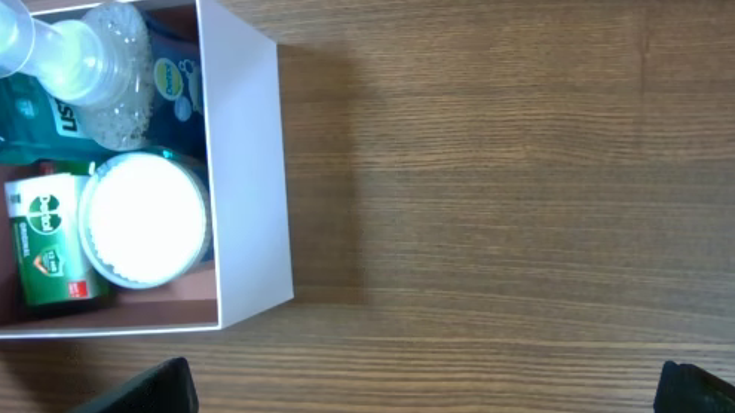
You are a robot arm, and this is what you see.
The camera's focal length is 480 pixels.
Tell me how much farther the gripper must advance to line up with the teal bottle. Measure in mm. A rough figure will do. 174
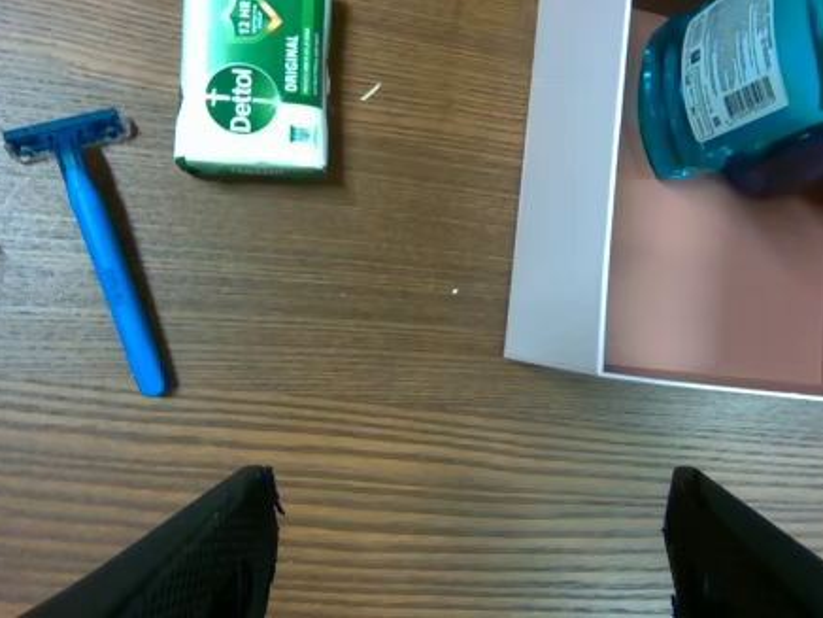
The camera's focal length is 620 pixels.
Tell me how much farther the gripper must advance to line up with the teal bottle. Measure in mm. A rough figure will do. 163
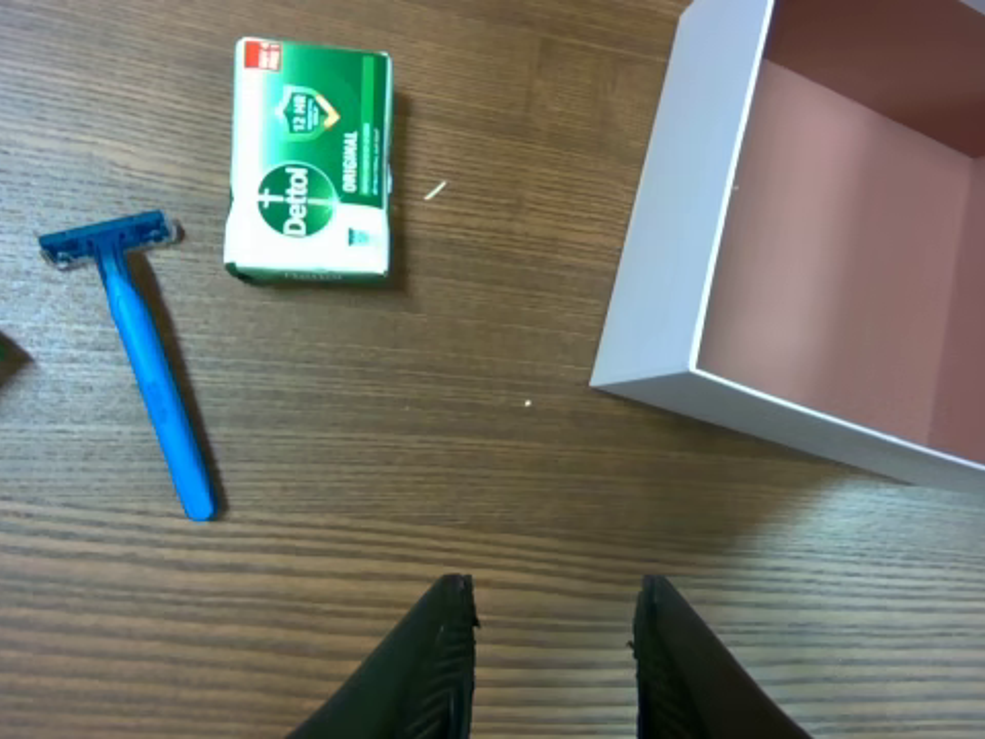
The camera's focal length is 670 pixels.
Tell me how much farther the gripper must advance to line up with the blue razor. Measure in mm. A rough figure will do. 158
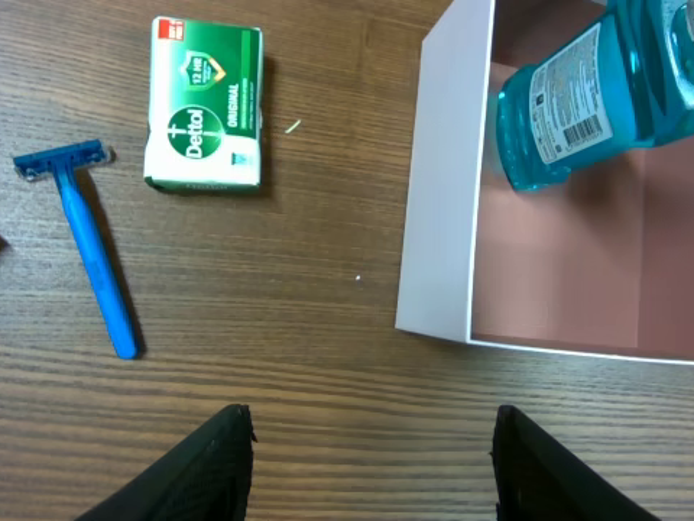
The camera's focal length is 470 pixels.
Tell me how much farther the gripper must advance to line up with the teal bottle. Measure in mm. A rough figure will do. 163
